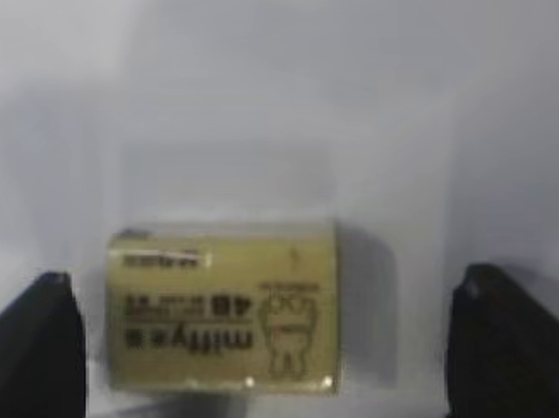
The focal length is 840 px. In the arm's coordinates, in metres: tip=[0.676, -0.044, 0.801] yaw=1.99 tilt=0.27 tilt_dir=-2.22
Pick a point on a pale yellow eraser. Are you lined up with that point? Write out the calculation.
Pale yellow eraser: at (220, 309)
Going straight down, the gripper lands at: (263, 294)
Gap right in the image ≈ -0.005 m
Gap up in the image ≈ 0.001 m
Image right, in the arm's axes = (cos(yaw), sin(yaw)) = (cos(1.99), sin(1.99)) = (-0.407, 0.913)
Image up, in the arm's axes = (-sin(yaw), cos(yaw)) = (-0.913, -0.407)
Move = gap right × image right + gap up × image up = -0.005 × (-0.407, 0.913) + 0.001 × (-0.913, -0.407) = (0.001, -0.005) m
Goal = tip + move = (0.676, -0.044) + (0.001, -0.005) = (0.677, -0.049) m
Length of the move = √(0.001² + (-0.005)²) = 0.005 m
Lined up (within 0.02 m)? 0.005 < 0.02, so yes
